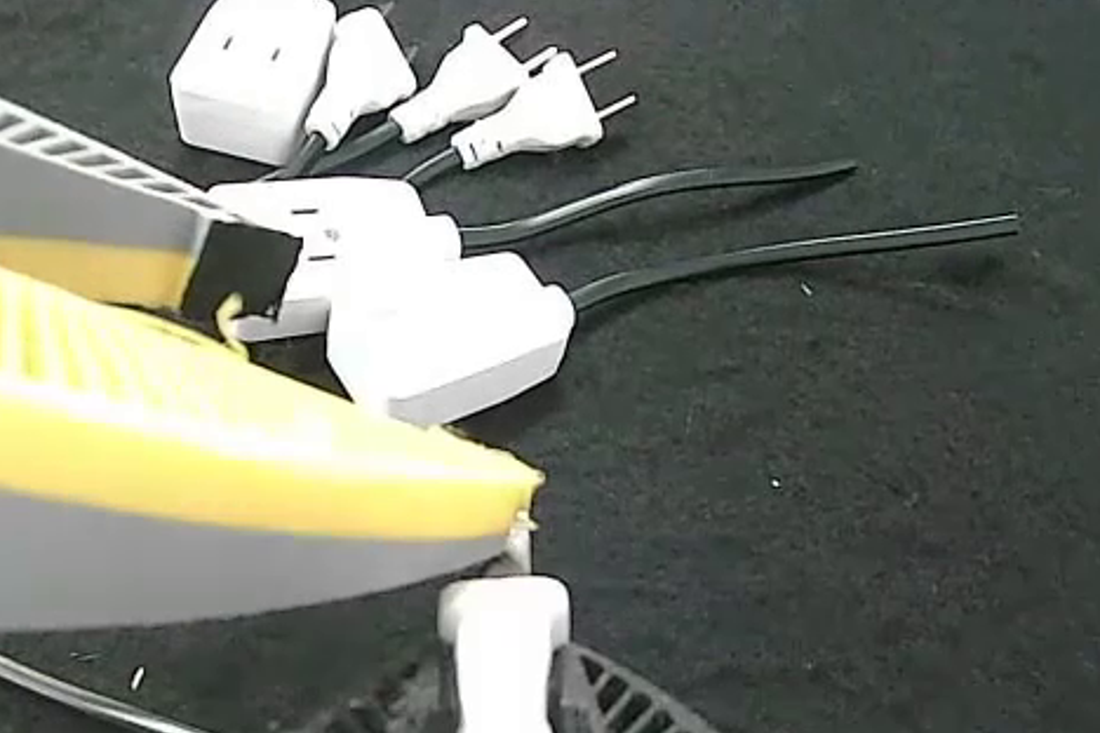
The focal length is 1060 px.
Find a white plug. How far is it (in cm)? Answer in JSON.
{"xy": [247, 76], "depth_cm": 25.9}
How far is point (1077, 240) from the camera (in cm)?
30.8
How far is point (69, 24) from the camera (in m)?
0.291
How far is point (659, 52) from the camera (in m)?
0.323
